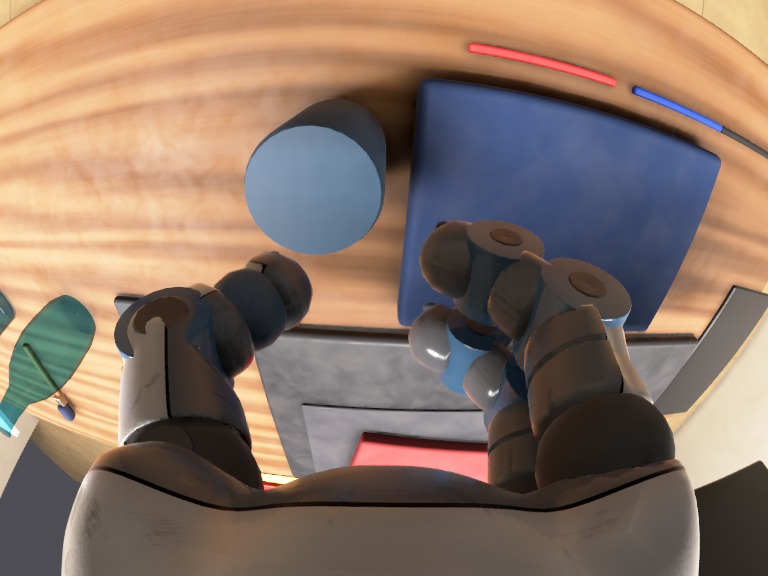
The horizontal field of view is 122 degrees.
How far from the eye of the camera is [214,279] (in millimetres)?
349

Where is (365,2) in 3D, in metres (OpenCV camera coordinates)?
(-0.013, -0.205, 0.203)

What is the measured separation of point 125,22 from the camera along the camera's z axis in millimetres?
190

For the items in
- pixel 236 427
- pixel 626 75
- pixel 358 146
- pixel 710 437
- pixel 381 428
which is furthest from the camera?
pixel 710 437

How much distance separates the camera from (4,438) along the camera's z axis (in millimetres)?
1813

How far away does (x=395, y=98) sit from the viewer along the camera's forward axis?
0.25 m

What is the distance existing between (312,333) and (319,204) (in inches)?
8.29

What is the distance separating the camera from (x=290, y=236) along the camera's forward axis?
202 millimetres

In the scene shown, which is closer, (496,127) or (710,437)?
(496,127)

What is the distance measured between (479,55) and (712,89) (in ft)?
0.82

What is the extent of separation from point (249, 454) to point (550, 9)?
31.8 cm

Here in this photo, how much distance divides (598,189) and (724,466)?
9.470 feet

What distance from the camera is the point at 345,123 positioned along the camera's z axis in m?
0.18

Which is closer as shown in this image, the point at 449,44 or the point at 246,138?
the point at 449,44

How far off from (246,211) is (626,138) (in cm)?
32.8

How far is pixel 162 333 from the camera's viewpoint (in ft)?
0.23

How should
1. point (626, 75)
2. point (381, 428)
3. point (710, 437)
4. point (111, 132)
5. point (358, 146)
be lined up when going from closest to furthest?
1. point (358, 146)
2. point (626, 75)
3. point (111, 132)
4. point (381, 428)
5. point (710, 437)

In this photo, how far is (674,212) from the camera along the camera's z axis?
255 millimetres

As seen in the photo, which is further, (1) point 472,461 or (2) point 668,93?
(1) point 472,461

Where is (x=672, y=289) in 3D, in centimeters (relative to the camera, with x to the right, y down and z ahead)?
(36.0, 0.2, 35.0)

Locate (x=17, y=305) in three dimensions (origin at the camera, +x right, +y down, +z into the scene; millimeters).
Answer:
(-618, 30, 383)

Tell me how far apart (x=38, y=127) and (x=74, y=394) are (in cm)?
54.9

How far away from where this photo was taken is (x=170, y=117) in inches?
9.77
